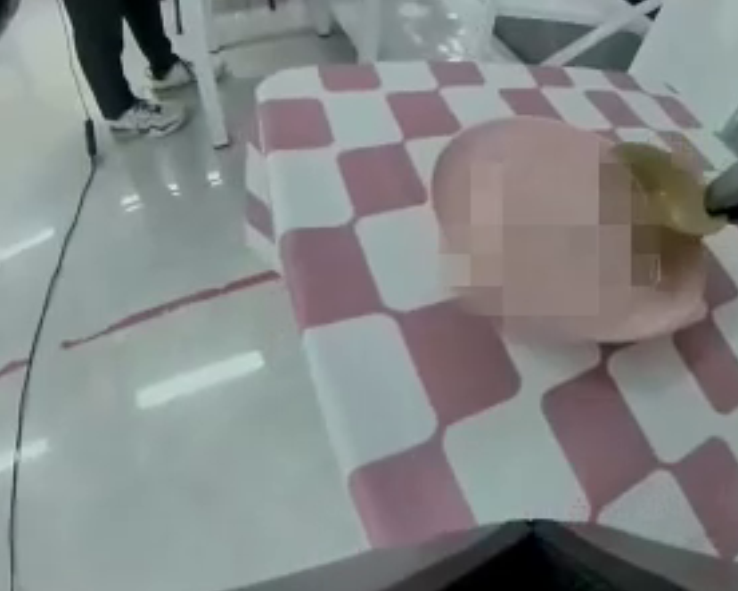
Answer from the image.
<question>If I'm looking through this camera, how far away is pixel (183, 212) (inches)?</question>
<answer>48.3 in.</answer>
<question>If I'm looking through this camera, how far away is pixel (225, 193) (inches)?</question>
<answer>49.6 in.</answer>
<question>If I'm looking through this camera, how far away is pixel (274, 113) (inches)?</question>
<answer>15.8 in.</answer>
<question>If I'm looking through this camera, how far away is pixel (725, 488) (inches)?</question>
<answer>7.6 in.</answer>
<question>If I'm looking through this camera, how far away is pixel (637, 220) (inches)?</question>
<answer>12.2 in.</answer>
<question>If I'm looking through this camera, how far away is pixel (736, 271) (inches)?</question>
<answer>11.9 in.</answer>
